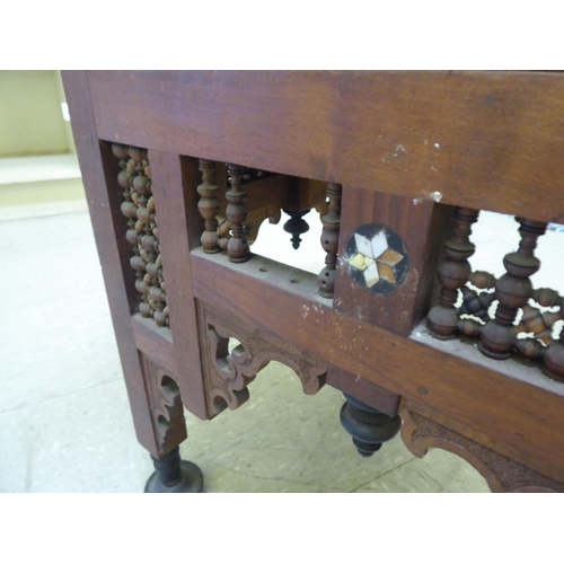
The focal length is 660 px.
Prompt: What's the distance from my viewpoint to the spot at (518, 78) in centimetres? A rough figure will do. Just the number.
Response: 31

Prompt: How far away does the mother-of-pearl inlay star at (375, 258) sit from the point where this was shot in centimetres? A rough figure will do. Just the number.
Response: 38

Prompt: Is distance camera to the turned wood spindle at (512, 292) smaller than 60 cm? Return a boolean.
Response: true

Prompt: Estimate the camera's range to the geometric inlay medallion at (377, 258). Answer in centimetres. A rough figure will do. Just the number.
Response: 38

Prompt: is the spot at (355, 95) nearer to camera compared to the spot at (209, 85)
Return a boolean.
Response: true

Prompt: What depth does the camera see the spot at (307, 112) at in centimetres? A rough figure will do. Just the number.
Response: 37

